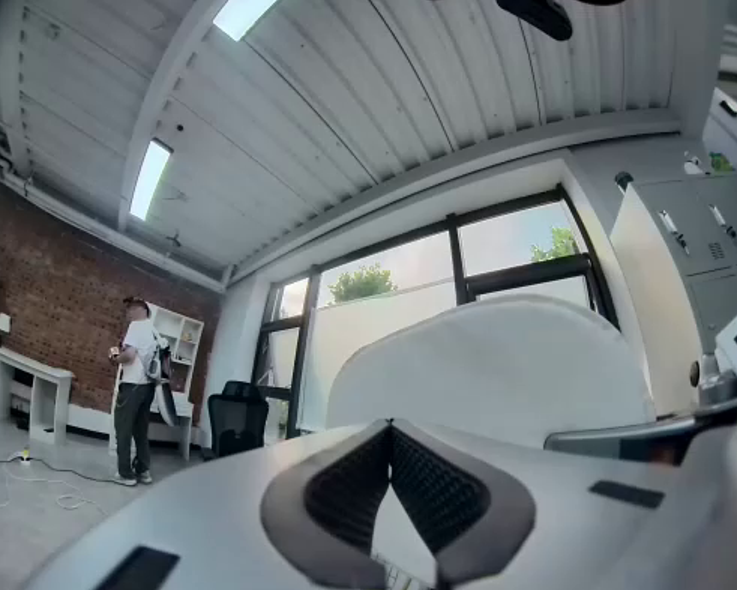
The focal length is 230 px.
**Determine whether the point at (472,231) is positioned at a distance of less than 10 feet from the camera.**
yes

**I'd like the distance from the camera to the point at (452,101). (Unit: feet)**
roughly 4.0 feet

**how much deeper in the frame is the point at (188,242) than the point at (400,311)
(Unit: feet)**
roughly 3.1 feet

